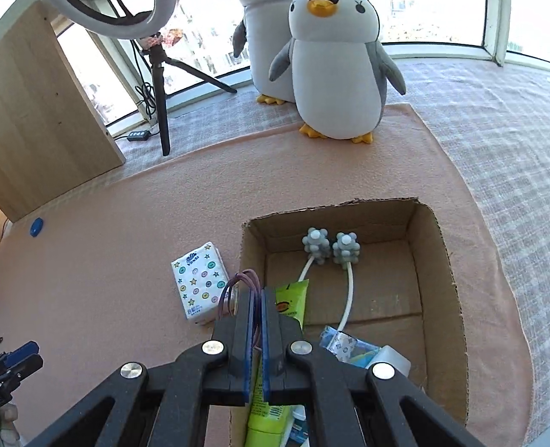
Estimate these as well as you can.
**In terms of distance to the camera, which is greater: the lime-green squeeze tube at (267, 420) or the black tripod at (159, 88)?**
black tripod

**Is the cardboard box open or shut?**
Open at the top

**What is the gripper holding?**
The gripper appears to be holding a thin, dark purplish looped cord between its jaws.

**Which is the closer of the two, pixel (308, 157) or the open brown cardboard box at (443, 256)?**
open brown cardboard box at (443, 256)

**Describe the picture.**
A black gripper reaches over a pinkish-brown cloth with a cardboard box of assorted items and a small patterned box, while plush penguins and a black tripod stand near the windows.

